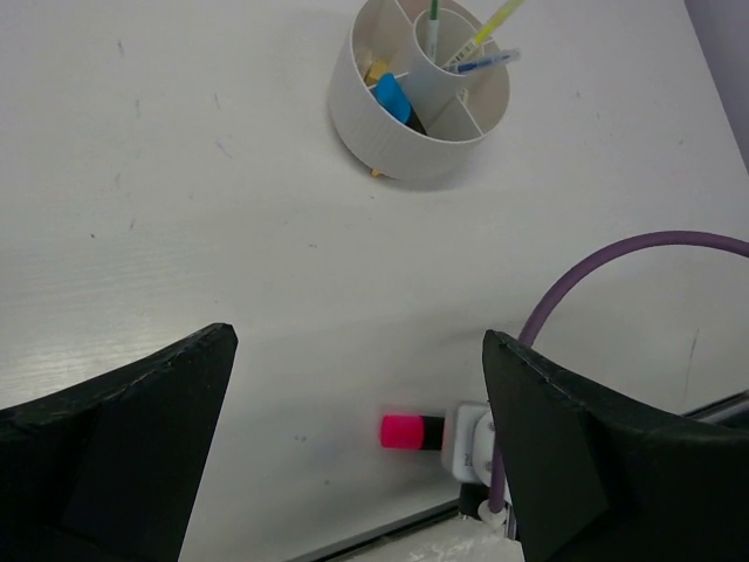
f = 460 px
<question>How far ahead, along the approach direction, is the blue highlighter from the gripper fingers in centimetres? Digits only.</question>
<answer>24.7</answer>
<question>Relative to the gripper, how far over to the left or right is the blue highlighter in centimetres? Digits only. Use signs: + is right.</question>
<answer>1.5</answer>
<question>How far forward, along the gripper's axis, is the blue pen @ column 503, row 57 from the tips of the jaws in centimetres? Digits only.</question>
<answer>24.4</answer>
